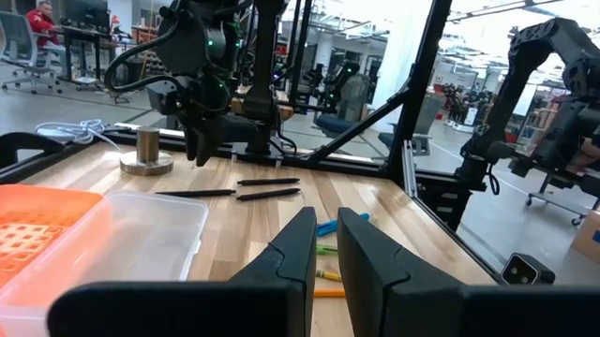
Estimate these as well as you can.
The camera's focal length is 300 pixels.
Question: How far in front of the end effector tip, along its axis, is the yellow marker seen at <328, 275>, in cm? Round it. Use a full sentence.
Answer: The axial distance from the jaws to the yellow marker seen at <328, 275> is 22 cm.

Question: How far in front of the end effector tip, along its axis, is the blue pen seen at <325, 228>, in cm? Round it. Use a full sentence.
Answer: The axial distance from the jaws to the blue pen seen at <325, 228> is 34 cm.

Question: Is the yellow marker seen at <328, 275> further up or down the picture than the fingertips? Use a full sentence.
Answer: In the picture, the yellow marker seen at <328, 275> appears further down.

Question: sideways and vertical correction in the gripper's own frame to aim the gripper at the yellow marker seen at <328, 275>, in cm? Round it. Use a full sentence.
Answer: To line the gripper up with the yellow marker seen at <328, 275> in its own frame, it should move 2 cm to the right and 20 cm down.

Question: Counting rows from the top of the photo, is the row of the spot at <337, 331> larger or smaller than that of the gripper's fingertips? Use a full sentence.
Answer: The row number is larger for the spot at <337, 331>.

